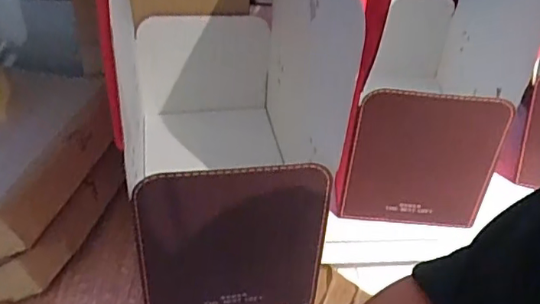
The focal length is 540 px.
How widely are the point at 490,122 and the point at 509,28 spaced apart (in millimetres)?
425

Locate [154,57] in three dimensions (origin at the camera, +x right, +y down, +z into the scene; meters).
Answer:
(-0.164, -0.134, 0.784)

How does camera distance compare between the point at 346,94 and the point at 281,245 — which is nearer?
the point at 281,245

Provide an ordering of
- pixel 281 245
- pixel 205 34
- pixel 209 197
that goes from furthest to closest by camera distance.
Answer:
pixel 205 34, pixel 281 245, pixel 209 197

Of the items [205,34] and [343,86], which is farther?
[205,34]

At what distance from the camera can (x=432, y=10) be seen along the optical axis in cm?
102.4

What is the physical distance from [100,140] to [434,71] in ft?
2.078

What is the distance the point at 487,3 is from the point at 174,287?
2.456 feet

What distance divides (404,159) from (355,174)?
6.9 cm

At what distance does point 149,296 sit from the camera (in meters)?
0.580

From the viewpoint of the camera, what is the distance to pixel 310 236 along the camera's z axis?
1.892 feet

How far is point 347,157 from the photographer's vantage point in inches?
28.28

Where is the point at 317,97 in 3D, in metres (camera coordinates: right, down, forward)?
(0.063, -0.073, 0.727)

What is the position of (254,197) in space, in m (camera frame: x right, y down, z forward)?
(-0.015, 0.044, 0.526)

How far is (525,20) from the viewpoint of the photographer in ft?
3.399

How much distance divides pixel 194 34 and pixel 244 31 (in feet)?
0.224

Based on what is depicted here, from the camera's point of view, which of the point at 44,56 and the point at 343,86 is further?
the point at 44,56

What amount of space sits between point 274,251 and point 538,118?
0.491 m

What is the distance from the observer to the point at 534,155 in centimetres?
86.2

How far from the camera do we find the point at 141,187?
0.489 m

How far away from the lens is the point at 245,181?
1.664ft

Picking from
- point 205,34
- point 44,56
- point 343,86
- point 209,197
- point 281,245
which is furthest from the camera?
point 44,56

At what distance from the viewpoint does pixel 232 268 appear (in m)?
0.585
